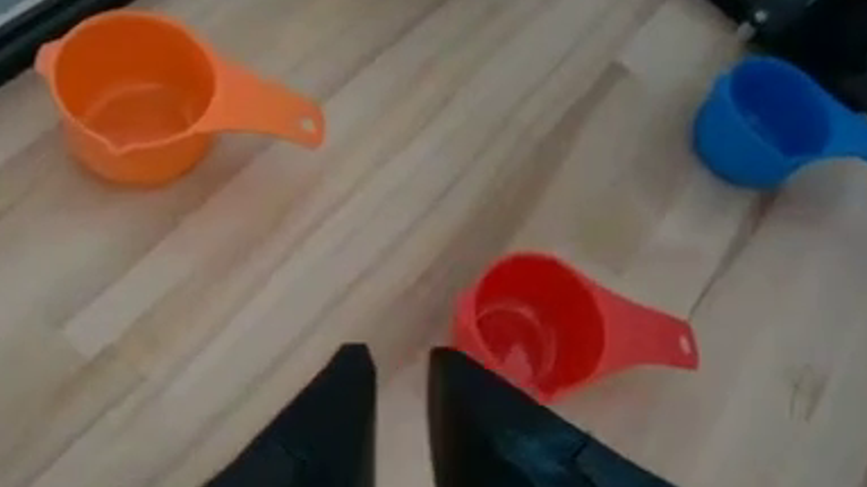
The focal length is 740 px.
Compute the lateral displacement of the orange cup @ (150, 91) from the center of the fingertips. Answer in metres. 0.125 left
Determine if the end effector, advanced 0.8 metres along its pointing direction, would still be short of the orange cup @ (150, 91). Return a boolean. False
